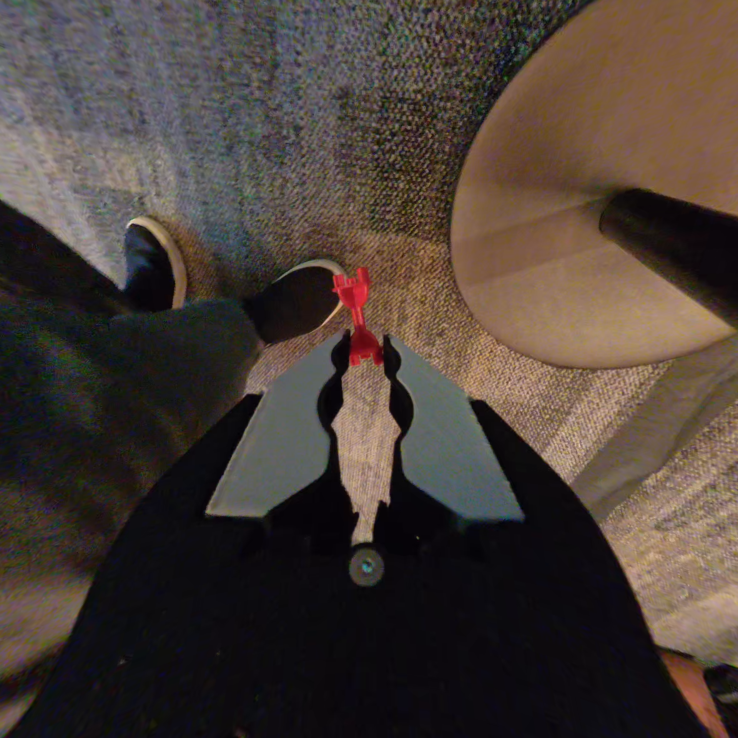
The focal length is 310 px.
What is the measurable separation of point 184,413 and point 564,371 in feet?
1.82

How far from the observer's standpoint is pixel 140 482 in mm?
246

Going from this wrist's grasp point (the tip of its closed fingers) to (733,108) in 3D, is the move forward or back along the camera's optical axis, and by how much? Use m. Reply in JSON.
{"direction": "forward", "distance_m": 0.113}

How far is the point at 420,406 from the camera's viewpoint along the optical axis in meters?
0.09

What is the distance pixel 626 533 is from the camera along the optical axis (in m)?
0.70

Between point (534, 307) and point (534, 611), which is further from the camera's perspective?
point (534, 307)

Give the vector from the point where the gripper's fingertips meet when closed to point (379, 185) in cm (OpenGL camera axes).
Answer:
(1.4, 24.4, -28.6)

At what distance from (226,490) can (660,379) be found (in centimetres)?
64.3

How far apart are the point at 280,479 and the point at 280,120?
0.51m

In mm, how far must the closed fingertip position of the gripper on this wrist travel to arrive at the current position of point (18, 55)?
769

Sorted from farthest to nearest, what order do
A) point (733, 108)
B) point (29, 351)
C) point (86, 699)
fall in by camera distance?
point (733, 108), point (29, 351), point (86, 699)

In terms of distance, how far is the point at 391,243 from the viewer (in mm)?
478

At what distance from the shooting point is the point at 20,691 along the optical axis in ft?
0.51

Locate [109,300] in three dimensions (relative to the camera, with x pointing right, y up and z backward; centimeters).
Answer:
(-31.3, 8.2, -37.4)

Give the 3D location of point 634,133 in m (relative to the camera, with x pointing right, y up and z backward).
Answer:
(0.250, 0.222, -0.291)

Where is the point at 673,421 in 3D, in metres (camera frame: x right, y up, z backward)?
(0.509, -0.088, -0.518)

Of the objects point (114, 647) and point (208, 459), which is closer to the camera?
point (114, 647)

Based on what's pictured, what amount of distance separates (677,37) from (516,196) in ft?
0.49

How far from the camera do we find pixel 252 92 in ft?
1.36

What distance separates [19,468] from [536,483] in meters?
0.26

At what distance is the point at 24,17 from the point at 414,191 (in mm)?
604

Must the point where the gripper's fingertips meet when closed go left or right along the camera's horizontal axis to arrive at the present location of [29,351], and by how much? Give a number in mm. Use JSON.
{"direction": "left", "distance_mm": 239}

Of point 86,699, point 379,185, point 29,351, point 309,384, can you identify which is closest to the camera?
point 86,699

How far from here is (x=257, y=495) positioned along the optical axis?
0.07m

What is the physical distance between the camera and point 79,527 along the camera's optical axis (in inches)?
8.02

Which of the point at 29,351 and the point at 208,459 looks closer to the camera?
the point at 208,459

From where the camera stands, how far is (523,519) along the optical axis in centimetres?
6.3
